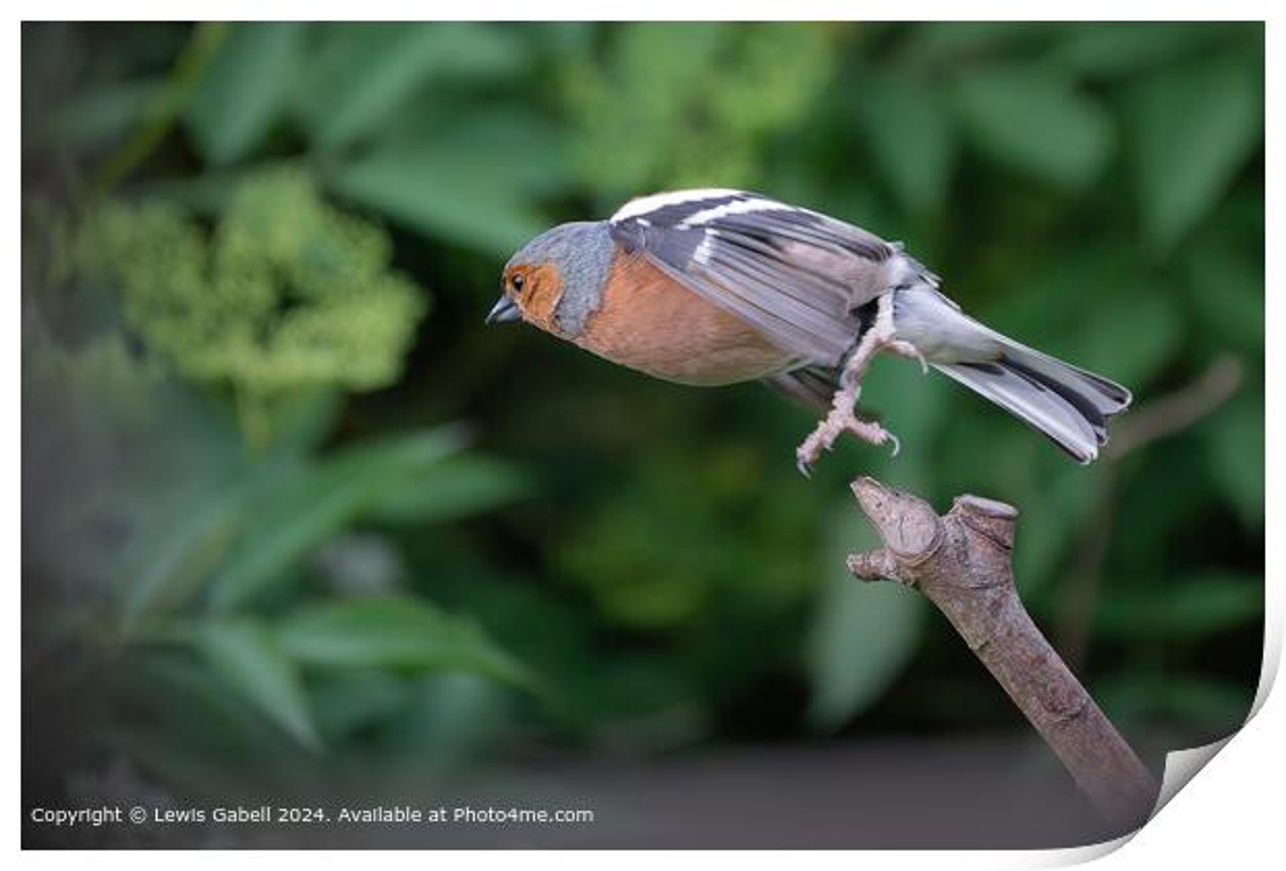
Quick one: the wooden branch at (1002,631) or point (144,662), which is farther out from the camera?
Point (144,662) is deeper.
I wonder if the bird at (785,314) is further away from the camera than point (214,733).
no
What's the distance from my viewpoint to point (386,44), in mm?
About 852 mm.
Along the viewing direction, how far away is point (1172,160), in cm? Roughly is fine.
The depth is 87 cm.
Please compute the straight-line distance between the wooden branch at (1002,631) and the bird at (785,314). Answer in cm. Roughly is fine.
About 8 cm apart.
